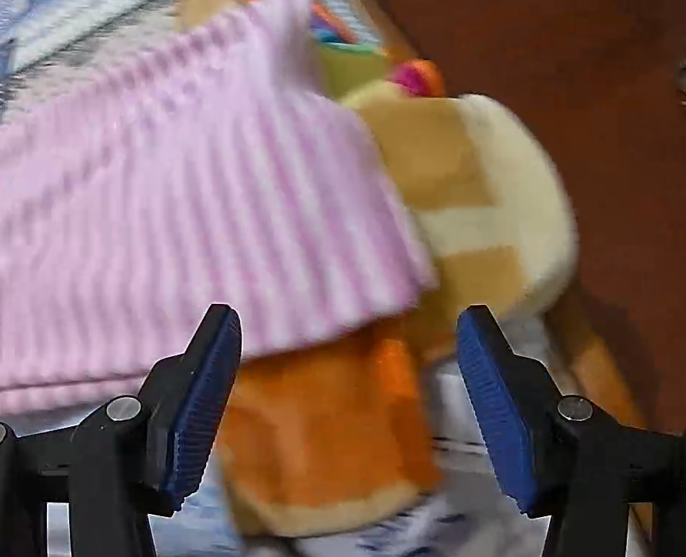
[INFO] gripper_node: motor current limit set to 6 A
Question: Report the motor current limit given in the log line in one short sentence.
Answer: The motor current limit is 6 A.

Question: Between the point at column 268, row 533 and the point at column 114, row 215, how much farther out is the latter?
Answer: 0.051 meters

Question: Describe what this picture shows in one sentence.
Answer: A gripper with two blue-padded fingers is held over a pile of soft fabric items, including a pink-and-white striped cloth and orange and cream plush-looking pieces.

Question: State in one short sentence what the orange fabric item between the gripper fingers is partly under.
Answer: It is partly under the pink-and-white striped cloth.

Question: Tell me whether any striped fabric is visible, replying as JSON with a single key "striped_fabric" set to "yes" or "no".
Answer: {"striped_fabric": "yes"}

